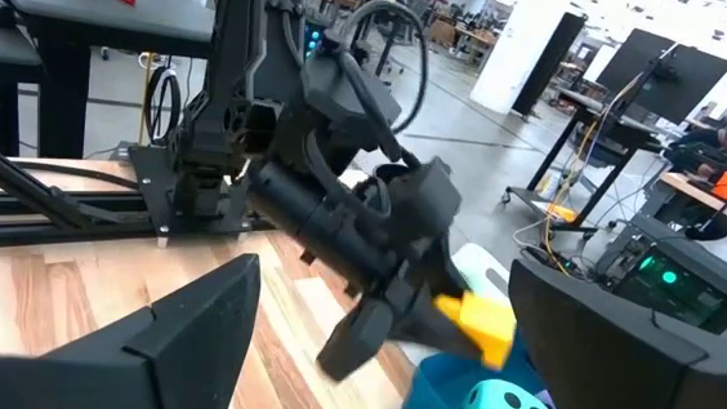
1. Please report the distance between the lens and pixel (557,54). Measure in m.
It's 5.559 m away.
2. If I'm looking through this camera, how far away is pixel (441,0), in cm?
I'd estimate 594.7 cm.
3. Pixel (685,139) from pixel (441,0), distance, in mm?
3927 mm
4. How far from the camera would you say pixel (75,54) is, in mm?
About 709 mm.
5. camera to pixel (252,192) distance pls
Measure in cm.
29.5 cm, roughly.
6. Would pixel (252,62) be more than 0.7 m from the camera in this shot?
No
